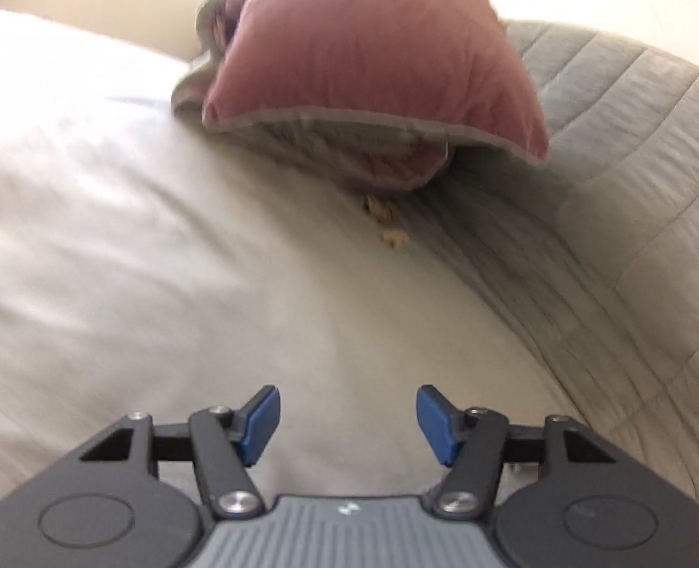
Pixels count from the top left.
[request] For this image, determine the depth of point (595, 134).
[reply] Roughly 49.9 cm from the viewpoint.
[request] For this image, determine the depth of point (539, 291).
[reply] Roughly 46.7 cm from the viewpoint.
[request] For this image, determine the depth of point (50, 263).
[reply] Roughly 14.7 cm from the viewpoint.
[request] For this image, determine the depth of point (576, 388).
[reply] Roughly 37.2 cm from the viewpoint.
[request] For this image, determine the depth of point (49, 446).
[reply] Roughly 9.0 cm from the viewpoint.
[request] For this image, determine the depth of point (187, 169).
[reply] Roughly 32.9 cm from the viewpoint.
